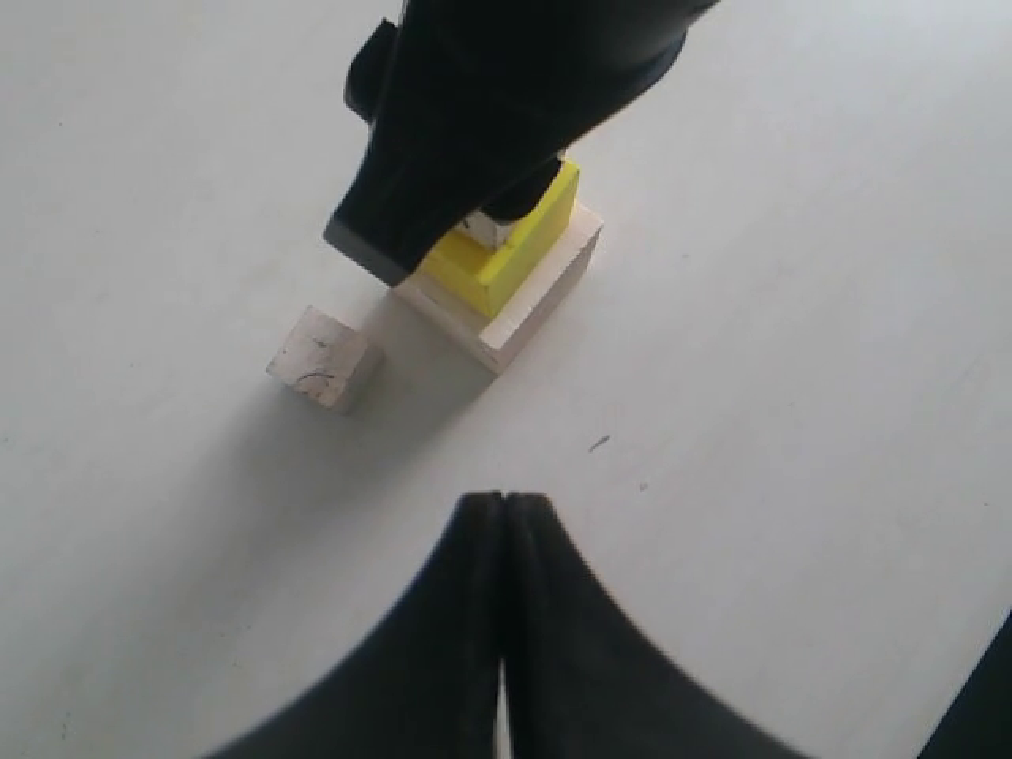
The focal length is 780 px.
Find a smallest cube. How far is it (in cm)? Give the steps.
Pixel: (324, 359)
Edges: (289, 337), (366, 387)
Apparent size = sqrt((366 - 289)^2 + (387 - 337)^2) = 92 px
Physical size: about 4.8 cm
Depth = focal length * physical size / apparent size = 780 * 4.8 / 92 = 40.7 cm
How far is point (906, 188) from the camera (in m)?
0.442
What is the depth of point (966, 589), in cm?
40.3
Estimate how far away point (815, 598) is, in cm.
40.2
